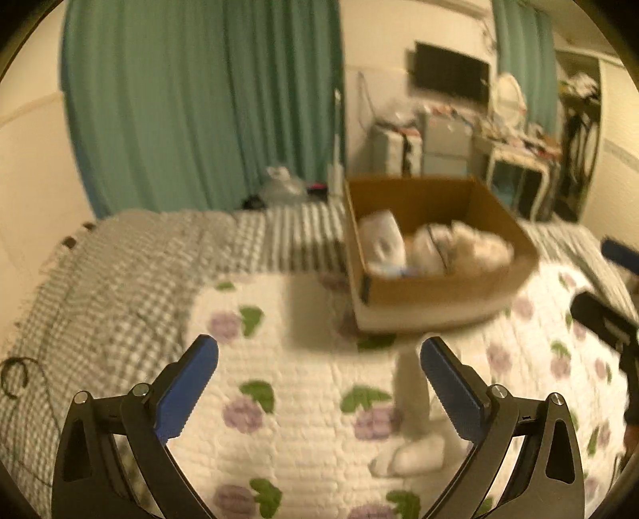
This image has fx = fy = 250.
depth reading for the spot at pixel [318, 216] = 456 mm
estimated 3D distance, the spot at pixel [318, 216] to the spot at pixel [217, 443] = 398 mm
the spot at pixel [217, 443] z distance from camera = 191 mm
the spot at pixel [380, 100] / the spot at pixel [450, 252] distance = 1929 mm
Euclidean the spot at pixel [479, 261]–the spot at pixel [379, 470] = 219 mm
